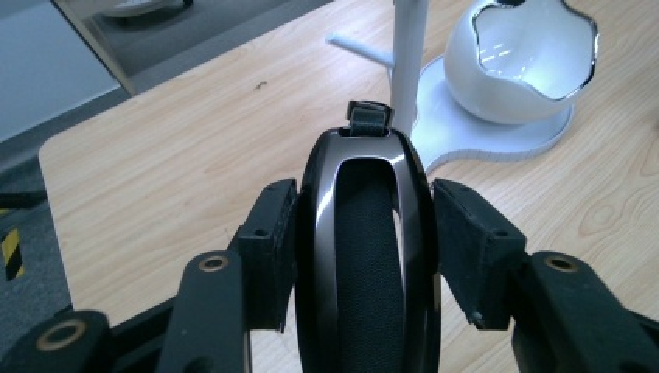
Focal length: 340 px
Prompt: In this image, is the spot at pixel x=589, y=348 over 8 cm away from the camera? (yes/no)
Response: No

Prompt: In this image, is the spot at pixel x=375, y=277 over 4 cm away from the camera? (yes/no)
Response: Yes

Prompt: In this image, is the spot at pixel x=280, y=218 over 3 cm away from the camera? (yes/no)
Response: Yes

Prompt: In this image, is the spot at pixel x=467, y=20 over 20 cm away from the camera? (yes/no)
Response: Yes

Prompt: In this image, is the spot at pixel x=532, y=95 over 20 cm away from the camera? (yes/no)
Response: Yes

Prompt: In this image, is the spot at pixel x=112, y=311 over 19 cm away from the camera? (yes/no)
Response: Yes

